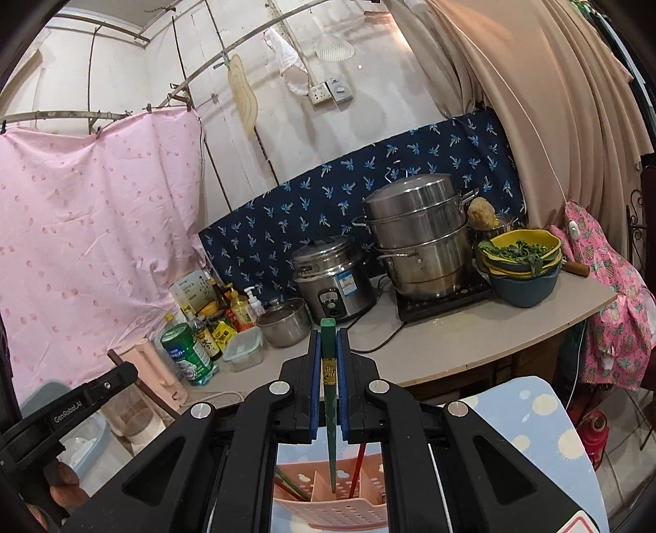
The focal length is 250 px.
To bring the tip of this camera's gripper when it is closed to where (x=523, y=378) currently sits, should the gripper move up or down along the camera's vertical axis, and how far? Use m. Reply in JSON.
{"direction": "down", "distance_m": 0.170}

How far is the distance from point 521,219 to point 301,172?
93.1 cm

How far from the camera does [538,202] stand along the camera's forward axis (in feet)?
2.218

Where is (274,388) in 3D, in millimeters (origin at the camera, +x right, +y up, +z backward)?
(-18, -36, -74)

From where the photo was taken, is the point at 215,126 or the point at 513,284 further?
the point at 215,126

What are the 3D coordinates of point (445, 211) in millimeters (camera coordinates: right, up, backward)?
(287, 160, -573)

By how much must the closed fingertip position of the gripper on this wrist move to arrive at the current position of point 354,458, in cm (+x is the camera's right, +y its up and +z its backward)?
(2.9, -19.0, -12.5)

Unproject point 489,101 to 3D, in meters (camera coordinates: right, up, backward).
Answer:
(0.627, 0.681, -0.670)

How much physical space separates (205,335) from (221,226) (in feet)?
1.669

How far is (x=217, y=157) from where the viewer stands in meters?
1.090

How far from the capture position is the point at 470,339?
1.703 ft

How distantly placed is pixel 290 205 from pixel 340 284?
430 mm

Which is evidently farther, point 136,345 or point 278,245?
point 278,245

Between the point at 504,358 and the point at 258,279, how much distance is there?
108.3 centimetres

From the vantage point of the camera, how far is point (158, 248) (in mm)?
890

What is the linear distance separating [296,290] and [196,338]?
1.767 feet

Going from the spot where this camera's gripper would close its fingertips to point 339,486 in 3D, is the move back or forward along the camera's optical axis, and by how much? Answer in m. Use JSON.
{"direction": "forward", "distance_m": 0.148}

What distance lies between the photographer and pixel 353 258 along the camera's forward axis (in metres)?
0.821

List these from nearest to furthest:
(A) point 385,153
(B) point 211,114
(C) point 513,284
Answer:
(C) point 513,284 → (A) point 385,153 → (B) point 211,114

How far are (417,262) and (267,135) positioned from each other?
892mm

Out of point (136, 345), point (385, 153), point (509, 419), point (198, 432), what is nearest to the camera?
point (198, 432)

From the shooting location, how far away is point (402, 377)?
50.8 centimetres

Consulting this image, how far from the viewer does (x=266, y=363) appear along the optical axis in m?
0.773

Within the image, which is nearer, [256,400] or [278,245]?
[256,400]

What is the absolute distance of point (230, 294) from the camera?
106.1 centimetres

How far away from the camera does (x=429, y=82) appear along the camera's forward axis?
79.3 cm

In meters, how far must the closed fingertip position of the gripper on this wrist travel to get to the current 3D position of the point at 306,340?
0.735
